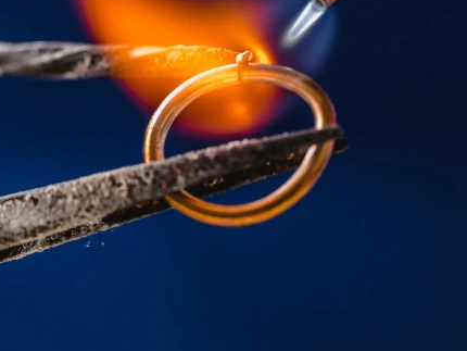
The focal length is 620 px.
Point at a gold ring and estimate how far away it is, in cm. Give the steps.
Pixel: (223, 82)
Edges: (147, 160), (336, 123)
Size in the image = sqrt((336 - 147)^2 + (160 - 123)^2) = 193 px
Physical size ≈ 2.3 cm
Depth = focal length * physical size / size in the image = 620 * 2.3 / 193 = 7.4 cm
